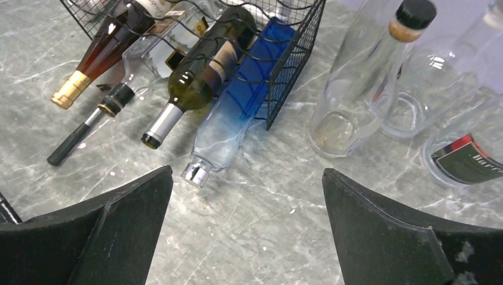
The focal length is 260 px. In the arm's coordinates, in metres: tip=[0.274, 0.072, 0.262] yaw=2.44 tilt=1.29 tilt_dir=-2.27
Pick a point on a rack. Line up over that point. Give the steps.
Rack: pixel (294, 17)
Going straight down, the gripper lands at: (251, 223)
Offset right in the image ≈ 0.073 m
Offset up in the image ≈ 0.347 m
Image right, in the arm's axes = (cos(yaw), sin(yaw)) = (cos(2.44), sin(2.44)) = (-0.764, 0.645)
Image up, in the arm's axes = (-sin(yaw), cos(yaw)) = (-0.645, -0.764)
Move = offset right * image right + offset up * image up = 0.073 * (-0.764, 0.645) + 0.347 * (-0.645, -0.764) = (-0.280, -0.218) m
Goal = tip + move = (0.274, 0.072) + (-0.280, -0.218) = (-0.006, -0.146) m
Distance to move = sqrt((-0.280)^2 + (-0.218)^2) = 0.355 m
Lined up to begin with (within 0.02 m)? 0.355 >= 0.02, so no
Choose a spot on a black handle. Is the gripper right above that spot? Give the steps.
Black handle: pixel (56, 157)
Going straight down, the gripper lands at: (251, 223)
Offset right in the image ≈ -0.315 m
Offset up in the image ≈ 0.097 m
Image right, in the arm's axes = (cos(yaw), sin(yaw)) = (cos(2.44), sin(2.44)) = (-0.764, 0.645)
Image up, in the arm's axes = (-sin(yaw), cos(yaw)) = (-0.645, -0.764)
Move = offset right * image right + offset up * image up = -0.315 * (-0.764, 0.645) + 0.097 * (-0.645, -0.764) = (0.178, -0.277) m
Goal = tip + move = (0.274, 0.072) + (0.178, -0.277) = (0.452, -0.205) m
Distance to move = sqrt(0.178^2 + (-0.277)^2) = 0.329 m
Lined up (within 0.02 m)? 0.329 >= 0.02, so no
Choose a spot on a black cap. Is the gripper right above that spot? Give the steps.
Black cap: pixel (416, 21)
Going straight down, the gripper lands at: (251, 223)
Offset right in the image ≈ 0.134 m
Offset up in the image ≈ 0.129 m
Image right, in the arm's axes = (cos(yaw), sin(yaw)) = (cos(2.44), sin(2.44)) = (-0.764, 0.645)
Image up, in the arm's axes = (-sin(yaw), cos(yaw)) = (-0.645, -0.764)
Move = offset right * image right + offset up * image up = 0.134 * (-0.764, 0.645) + 0.129 * (-0.645, -0.764) = (-0.186, -0.012) m
Goal = tip + move = (0.274, 0.072) + (-0.186, -0.012) = (0.088, 0.060) m
Distance to move = sqrt((-0.186)^2 + (-0.012)^2) = 0.186 m
Lined up (within 0.02 m)? 0.186 >= 0.02, so no
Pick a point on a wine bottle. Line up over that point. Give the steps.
Wine bottle: pixel (131, 13)
Going straight down, the gripper lands at: (251, 223)
Offset right in the image ≈ -0.216 m
Offset up in the image ≈ 0.345 m
Image right, in the arm's axes = (cos(yaw), sin(yaw)) = (cos(2.44), sin(2.44)) = (-0.764, 0.645)
Image up, in the arm's axes = (-sin(yaw), cos(yaw)) = (-0.645, -0.764)
Move = offset right * image right + offset up * image up = -0.216 * (-0.764, 0.645) + 0.345 * (-0.645, -0.764) = (-0.058, -0.403) m
Goal = tip + move = (0.274, 0.072) + (-0.058, -0.403) = (0.216, -0.331) m
Distance to move = sqrt((-0.058)^2 + (-0.403)^2) = 0.407 m
Lined up to begin with (within 0.02 m)? 0.407 >= 0.02, so no
